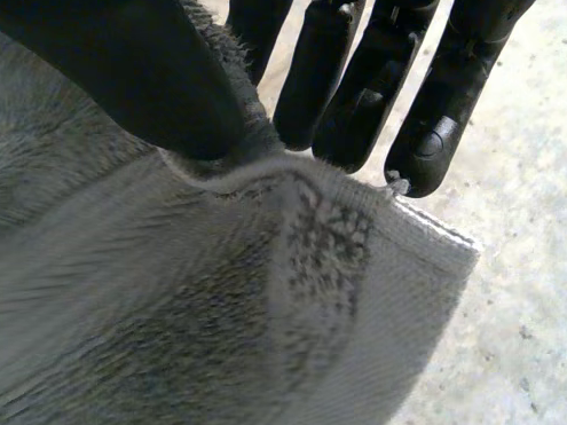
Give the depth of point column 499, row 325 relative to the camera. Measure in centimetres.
roughly 53.1 cm
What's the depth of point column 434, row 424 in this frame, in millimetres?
roughly 500 mm
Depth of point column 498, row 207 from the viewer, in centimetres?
roughly 58.0 cm
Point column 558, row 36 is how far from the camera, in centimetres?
roughly 67.2 cm
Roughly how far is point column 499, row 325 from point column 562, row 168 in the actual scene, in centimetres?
roughly 23.3 cm
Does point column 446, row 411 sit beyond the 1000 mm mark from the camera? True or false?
false
